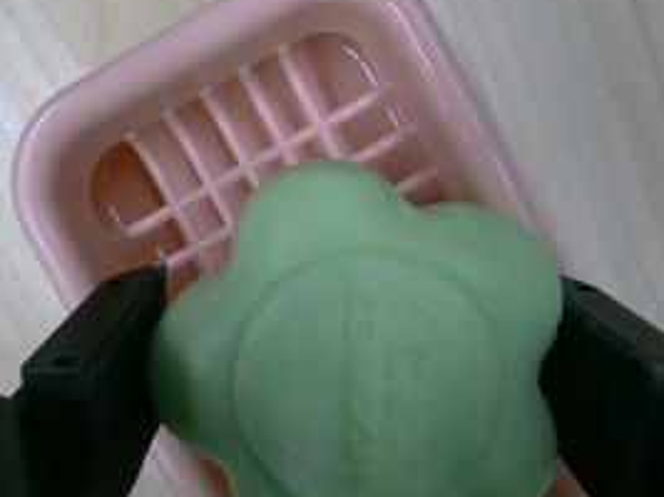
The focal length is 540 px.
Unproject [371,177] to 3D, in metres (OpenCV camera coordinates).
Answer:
(0.005, -0.009, 0.074)

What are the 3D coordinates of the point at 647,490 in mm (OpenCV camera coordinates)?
(39, 30, 70)

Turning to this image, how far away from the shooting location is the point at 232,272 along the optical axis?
0.07m

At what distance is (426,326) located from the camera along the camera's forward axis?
68 millimetres

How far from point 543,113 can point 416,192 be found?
1.63 inches

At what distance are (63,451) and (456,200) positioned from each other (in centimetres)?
8.1

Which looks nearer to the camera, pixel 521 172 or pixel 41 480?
pixel 41 480

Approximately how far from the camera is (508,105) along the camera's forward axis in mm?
131

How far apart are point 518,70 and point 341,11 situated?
5.2cm

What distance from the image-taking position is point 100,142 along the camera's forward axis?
0.10 metres

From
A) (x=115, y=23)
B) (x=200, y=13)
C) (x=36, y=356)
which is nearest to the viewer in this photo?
(x=36, y=356)

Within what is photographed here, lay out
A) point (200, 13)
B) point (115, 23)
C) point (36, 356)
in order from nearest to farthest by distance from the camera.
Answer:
point (36, 356), point (200, 13), point (115, 23)

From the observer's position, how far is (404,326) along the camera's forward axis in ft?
0.22

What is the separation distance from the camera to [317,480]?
0.07 m

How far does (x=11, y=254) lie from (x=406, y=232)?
0.11 meters

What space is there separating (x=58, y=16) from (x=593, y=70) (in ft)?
0.41

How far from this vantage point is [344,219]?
0.07 m

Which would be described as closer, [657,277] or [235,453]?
[235,453]

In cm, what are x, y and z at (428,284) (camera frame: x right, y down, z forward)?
(1.2, 0.5, 6.9)

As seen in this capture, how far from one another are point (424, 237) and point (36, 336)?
108mm

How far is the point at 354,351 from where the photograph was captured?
68 mm

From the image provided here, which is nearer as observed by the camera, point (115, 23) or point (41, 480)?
point (41, 480)

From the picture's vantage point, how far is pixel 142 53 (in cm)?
9.5
